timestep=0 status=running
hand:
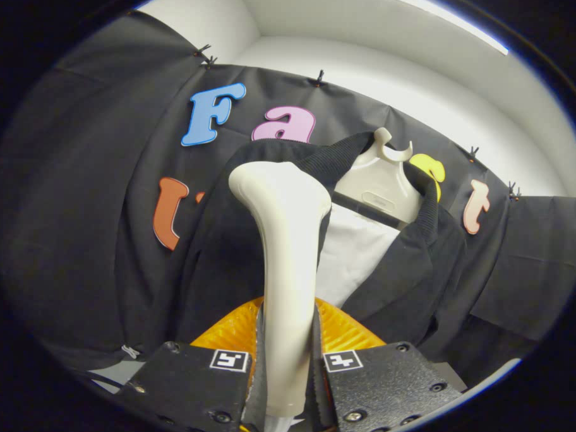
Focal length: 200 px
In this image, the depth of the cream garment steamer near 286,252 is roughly 12 centimeters.
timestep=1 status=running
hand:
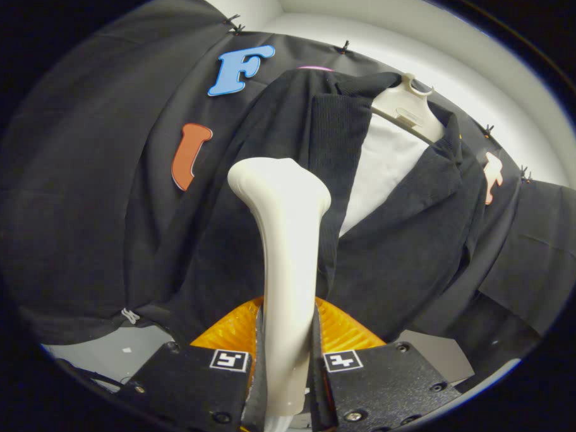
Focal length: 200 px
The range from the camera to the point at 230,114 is 69 centimeters.
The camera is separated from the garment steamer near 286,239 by 12 centimeters.
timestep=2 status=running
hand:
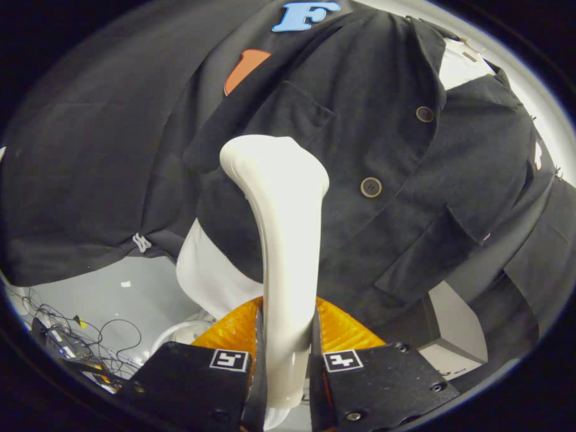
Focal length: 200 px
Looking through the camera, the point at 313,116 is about 18 centimeters away.
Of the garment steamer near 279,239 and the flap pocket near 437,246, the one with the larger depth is the flap pocket.
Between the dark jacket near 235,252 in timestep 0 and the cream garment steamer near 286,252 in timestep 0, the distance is 12 centimeters.
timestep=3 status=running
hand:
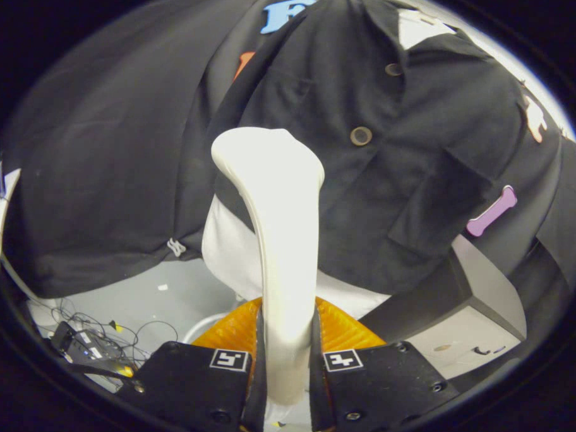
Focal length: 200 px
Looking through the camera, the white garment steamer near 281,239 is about 12 centimeters away.
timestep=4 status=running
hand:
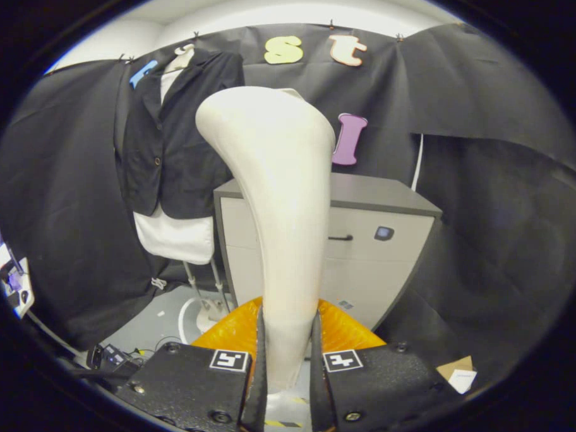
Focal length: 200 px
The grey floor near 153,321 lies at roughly 97 centimeters from the camera.
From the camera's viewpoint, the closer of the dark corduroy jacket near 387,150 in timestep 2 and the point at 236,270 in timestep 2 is the dark corduroy jacket near 387,150 in timestep 2.
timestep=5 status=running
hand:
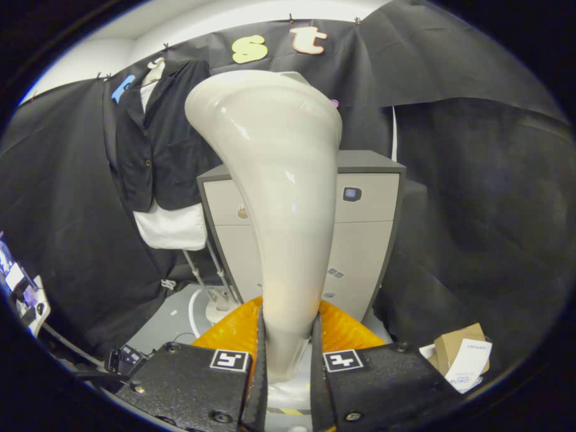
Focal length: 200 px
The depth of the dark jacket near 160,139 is 51 centimeters.
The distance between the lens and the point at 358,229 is 49 centimeters.
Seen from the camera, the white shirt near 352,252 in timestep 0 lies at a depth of 23 centimeters.
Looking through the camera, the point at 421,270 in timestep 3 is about 22 centimeters away.
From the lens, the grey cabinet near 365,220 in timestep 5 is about 48 centimeters away.
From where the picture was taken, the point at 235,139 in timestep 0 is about 72 centimeters away.
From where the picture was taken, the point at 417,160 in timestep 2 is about 17 centimeters away.
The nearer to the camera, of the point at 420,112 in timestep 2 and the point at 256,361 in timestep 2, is the point at 256,361 in timestep 2.
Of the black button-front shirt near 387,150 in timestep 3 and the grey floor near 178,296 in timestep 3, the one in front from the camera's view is the black button-front shirt.
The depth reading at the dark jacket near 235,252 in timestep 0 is 22 centimeters.
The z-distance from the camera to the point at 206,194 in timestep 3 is 102 centimeters.
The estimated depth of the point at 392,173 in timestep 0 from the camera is 25 centimeters.
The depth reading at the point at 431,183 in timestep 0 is 23 centimeters.
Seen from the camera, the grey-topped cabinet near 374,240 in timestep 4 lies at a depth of 42 centimeters.
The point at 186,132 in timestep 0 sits 72 centimeters from the camera.
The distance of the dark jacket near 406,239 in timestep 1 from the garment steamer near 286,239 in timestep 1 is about 17 centimeters.
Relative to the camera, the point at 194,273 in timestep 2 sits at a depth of 27 centimeters.
